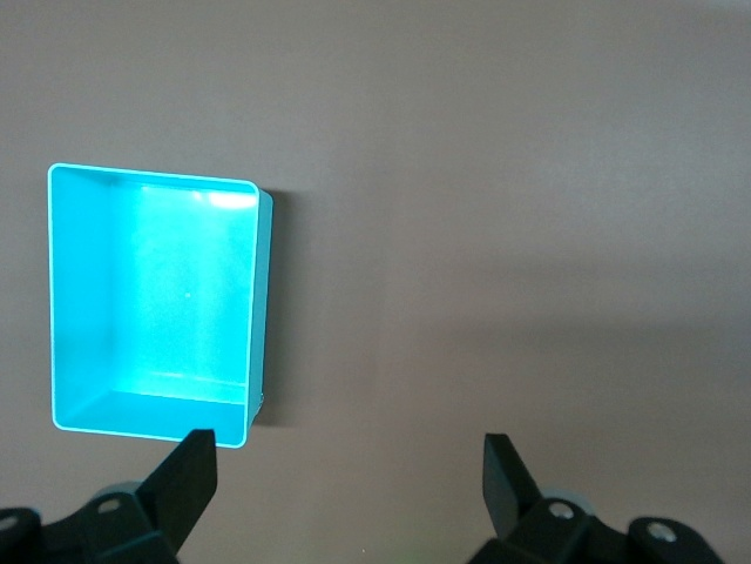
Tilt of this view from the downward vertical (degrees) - 8 degrees
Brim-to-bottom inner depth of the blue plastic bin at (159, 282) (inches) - 3.8 inches
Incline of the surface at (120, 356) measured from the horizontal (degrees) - 4 degrees
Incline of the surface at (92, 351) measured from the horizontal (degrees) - 86 degrees
